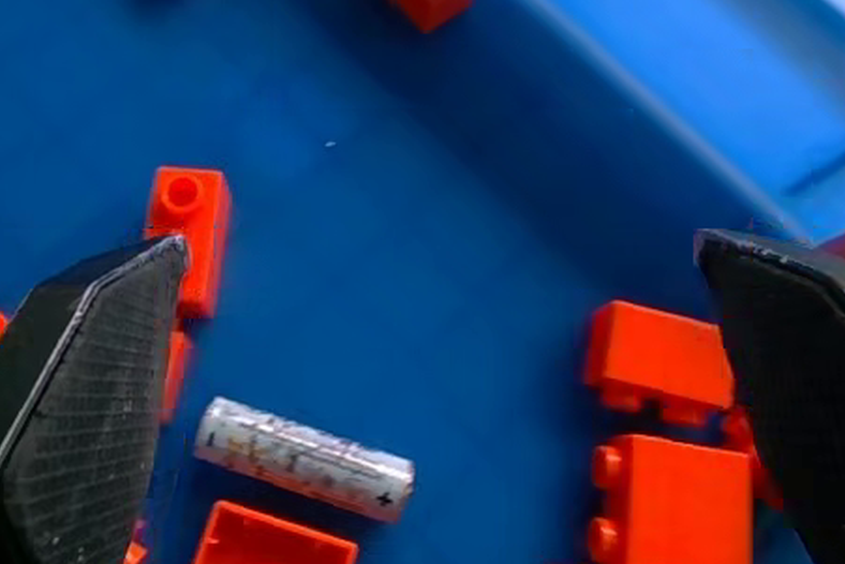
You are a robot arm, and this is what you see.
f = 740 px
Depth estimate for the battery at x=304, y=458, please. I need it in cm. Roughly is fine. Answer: It's 15 cm away.
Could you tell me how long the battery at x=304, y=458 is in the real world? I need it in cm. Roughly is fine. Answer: Maybe 4 cm.
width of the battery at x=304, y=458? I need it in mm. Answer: Around 13 mm, I'd say.
